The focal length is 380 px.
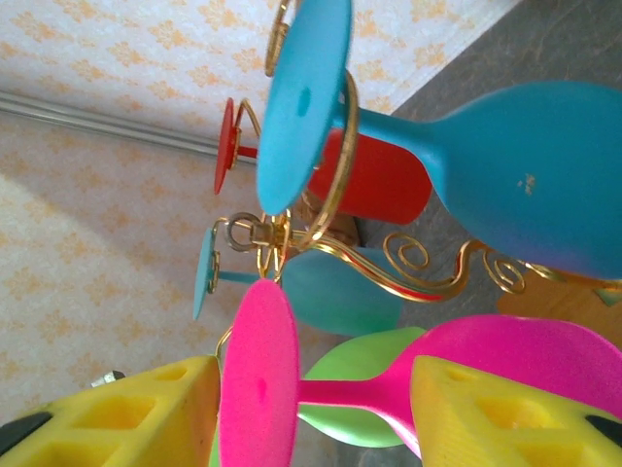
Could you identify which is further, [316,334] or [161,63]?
[316,334]

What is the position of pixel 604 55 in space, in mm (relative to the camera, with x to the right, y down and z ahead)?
(288, -174, 376)

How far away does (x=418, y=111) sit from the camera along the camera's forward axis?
64.9 centimetres

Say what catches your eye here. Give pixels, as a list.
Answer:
- pink stem (340, 389)

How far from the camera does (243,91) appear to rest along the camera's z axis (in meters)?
0.69

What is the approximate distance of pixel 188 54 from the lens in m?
0.60

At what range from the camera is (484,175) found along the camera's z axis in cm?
13.7

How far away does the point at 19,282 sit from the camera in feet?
2.18

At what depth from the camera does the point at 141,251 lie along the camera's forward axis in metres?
0.76

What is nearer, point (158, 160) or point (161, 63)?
point (161, 63)

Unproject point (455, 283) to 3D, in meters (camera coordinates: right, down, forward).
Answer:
(0.090, 0.034, 0.244)

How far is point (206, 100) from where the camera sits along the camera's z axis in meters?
0.72

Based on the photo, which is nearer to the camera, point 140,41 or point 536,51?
point 536,51

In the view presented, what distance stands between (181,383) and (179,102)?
745 mm

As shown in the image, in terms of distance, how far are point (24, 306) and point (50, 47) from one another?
438mm

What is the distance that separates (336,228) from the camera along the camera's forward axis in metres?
0.72

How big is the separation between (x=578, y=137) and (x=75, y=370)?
796mm

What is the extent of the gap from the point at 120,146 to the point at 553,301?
807mm
